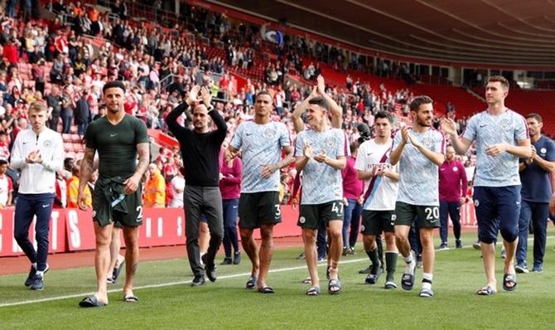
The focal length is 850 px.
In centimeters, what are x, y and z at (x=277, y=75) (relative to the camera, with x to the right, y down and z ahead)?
(2, -401, 3822)

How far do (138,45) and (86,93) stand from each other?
321 inches

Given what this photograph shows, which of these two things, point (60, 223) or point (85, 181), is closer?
point (85, 181)

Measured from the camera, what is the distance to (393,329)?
6578 mm

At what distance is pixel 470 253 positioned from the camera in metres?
15.6

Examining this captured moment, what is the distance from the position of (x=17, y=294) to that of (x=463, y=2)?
38.1 meters

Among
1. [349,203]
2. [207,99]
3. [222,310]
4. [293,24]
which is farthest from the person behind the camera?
[293,24]

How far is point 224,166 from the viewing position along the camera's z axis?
1320 centimetres

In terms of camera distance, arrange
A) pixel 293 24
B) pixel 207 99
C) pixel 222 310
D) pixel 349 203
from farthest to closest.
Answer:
pixel 293 24
pixel 349 203
pixel 207 99
pixel 222 310

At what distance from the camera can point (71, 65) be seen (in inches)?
927

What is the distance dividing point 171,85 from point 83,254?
12112 mm

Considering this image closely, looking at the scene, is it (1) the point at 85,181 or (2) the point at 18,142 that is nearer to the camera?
(1) the point at 85,181

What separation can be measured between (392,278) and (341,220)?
1061mm

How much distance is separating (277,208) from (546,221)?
4.72 metres

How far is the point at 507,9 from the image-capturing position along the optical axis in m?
45.6

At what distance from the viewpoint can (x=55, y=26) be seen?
25641 millimetres

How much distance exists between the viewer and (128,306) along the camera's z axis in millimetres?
8016

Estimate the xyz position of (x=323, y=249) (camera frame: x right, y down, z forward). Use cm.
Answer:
(77, 143, 1429)

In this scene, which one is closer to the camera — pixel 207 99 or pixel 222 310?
pixel 222 310

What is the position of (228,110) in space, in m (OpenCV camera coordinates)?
(-1.60, -1.76, 27.56)

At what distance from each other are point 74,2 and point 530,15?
1057 inches

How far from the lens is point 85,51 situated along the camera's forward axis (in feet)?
78.5

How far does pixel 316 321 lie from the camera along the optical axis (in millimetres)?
6992
